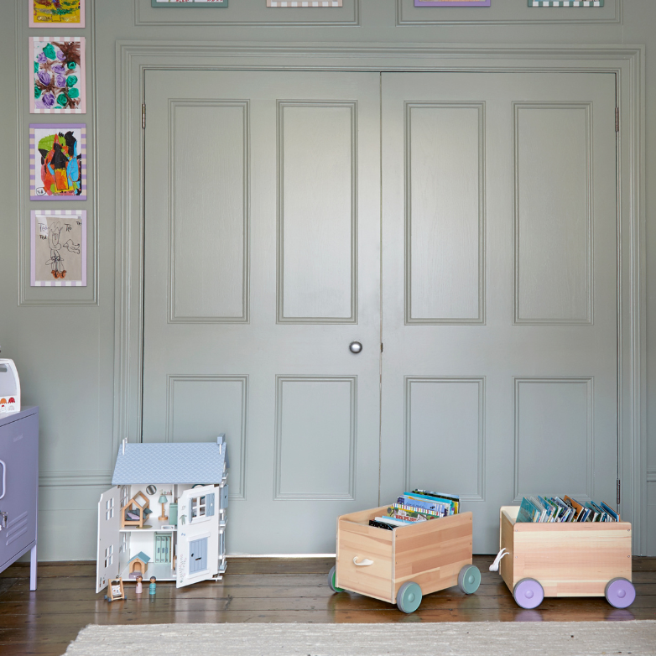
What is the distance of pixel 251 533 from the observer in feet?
11.6

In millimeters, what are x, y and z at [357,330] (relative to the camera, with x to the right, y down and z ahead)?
(134, 12, 3530)

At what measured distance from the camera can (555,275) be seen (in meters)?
3.53

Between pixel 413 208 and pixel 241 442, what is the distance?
1.31m

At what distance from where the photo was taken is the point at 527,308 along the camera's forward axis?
354 centimetres

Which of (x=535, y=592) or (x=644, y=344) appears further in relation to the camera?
(x=644, y=344)

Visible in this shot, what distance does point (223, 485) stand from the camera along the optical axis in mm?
3323

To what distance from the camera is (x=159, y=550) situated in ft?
10.4

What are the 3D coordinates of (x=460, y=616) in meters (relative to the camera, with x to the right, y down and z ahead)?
(0.48, 1.05, 2.88)

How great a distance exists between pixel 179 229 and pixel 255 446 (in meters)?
1.04

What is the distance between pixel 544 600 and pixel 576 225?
1.61 meters

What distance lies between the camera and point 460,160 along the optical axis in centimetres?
352

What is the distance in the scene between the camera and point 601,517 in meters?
3.11

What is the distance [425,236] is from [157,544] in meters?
1.76

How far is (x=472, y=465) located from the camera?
3549 millimetres

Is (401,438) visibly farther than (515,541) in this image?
Yes

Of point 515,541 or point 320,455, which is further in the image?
point 320,455

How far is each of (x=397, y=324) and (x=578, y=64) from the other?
4.69 ft

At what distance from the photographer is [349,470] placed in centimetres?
354

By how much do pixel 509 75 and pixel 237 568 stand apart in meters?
2.49

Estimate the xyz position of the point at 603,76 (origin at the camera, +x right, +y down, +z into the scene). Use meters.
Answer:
(1.25, -1.14, 3.50)
